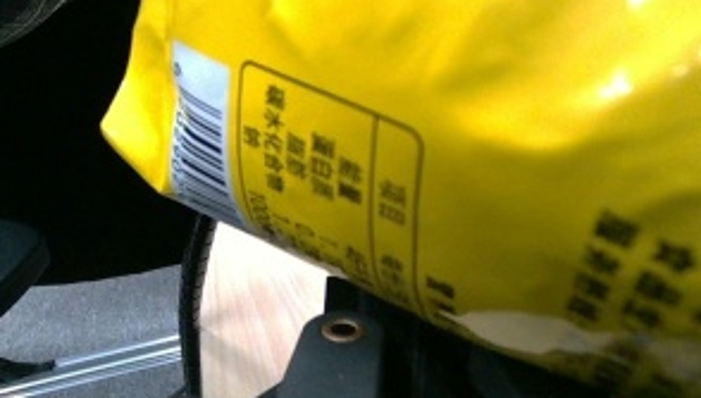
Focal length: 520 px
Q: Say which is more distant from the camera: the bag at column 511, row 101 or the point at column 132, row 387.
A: The point at column 132, row 387, by depth.
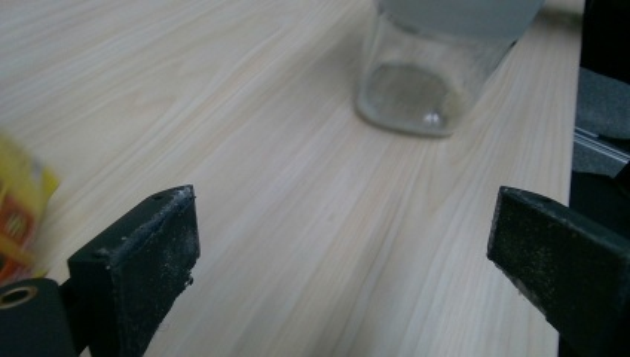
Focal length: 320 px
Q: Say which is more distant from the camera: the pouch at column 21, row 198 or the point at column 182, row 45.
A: The point at column 182, row 45, by depth.
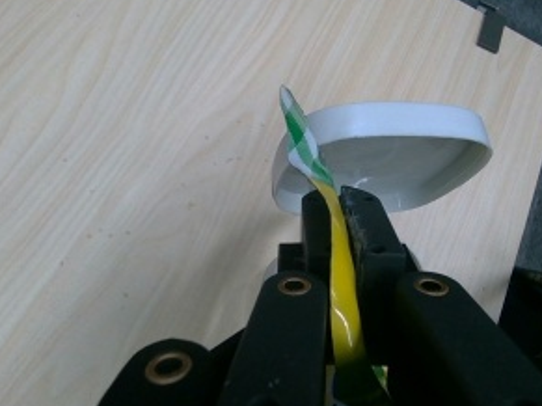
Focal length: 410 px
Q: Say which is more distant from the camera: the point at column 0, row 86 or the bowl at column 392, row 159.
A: The point at column 0, row 86, by depth.
